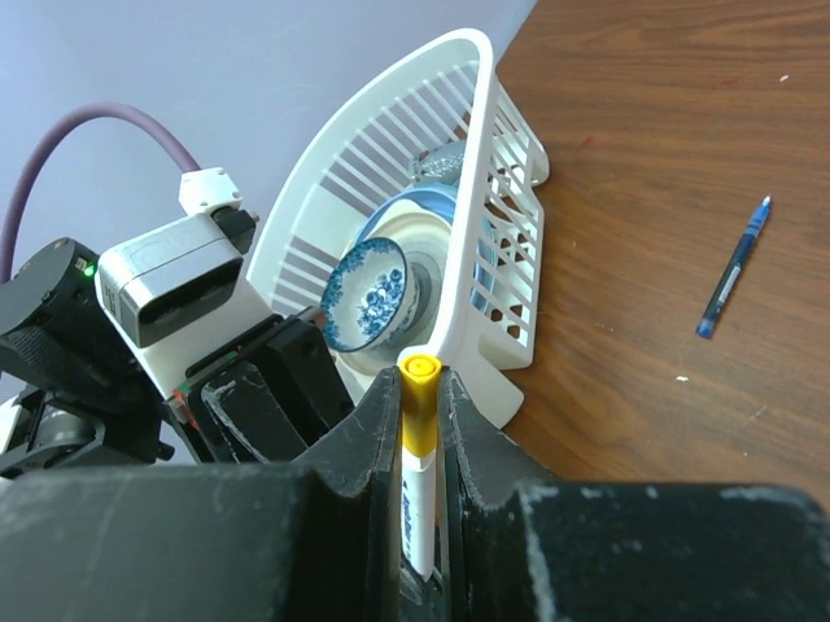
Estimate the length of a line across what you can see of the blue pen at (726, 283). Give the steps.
Physical span ≈ 12.1 cm
Opposite edges: (702, 336), (768, 196)
Span in the image = √((768 - 702)² + (336 - 196)²) = 155 px
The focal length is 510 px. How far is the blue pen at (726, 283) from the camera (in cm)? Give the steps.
Depth = focal length · physical span / span in the image = 510 · 12.1 / 155 = 39.8 cm
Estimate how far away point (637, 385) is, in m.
0.402
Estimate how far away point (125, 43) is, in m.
0.514
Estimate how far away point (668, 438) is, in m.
0.371
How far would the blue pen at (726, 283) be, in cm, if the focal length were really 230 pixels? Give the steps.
Depth = focal length · physical span / span in the image = 230 · 12.1 / 155 = 18.0 cm
